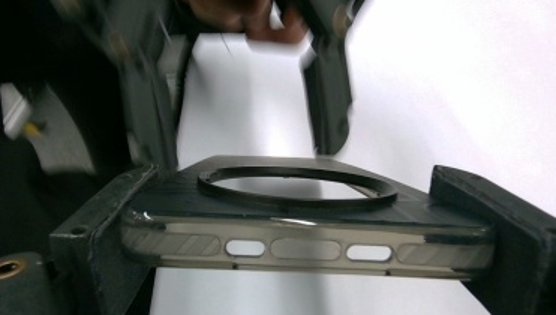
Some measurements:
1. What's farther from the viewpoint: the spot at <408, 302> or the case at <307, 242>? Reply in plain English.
Of the spot at <408, 302> and the case at <307, 242>, the one farther from the camera is the spot at <408, 302>.
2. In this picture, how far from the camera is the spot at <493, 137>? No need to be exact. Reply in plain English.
The z-distance from the camera to the spot at <493, 137> is 27 centimetres.
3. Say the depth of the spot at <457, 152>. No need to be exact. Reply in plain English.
Relative to the camera, the spot at <457, 152> sits at a depth of 26 centimetres.
